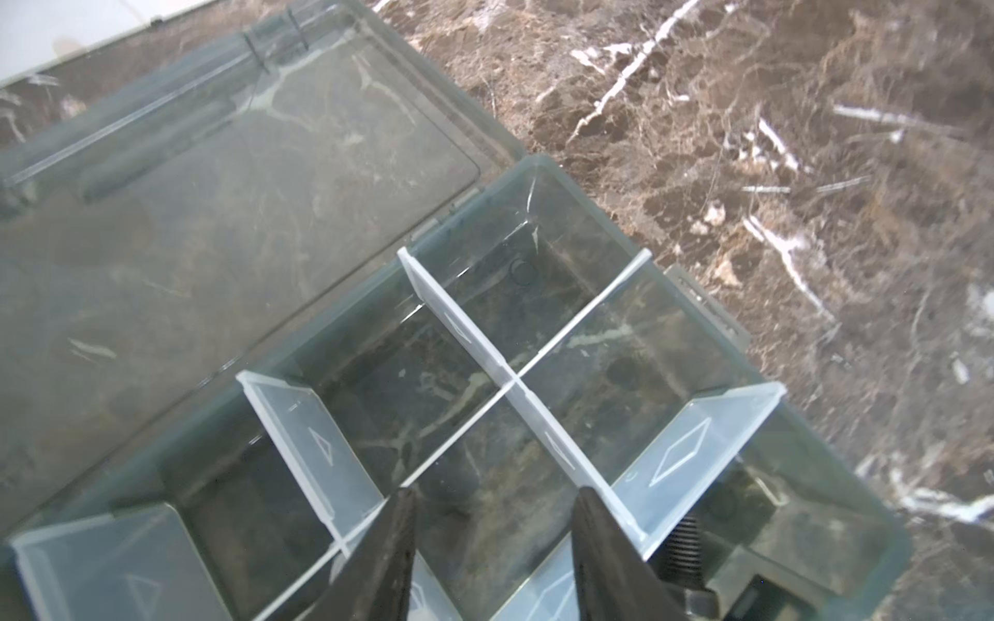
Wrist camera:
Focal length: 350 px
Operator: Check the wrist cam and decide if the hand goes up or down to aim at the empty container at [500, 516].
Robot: Down.
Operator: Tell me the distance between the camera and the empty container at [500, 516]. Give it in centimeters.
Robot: 16.0 centimetres.
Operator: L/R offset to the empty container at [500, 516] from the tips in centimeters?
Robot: Right 0.3 centimetres.
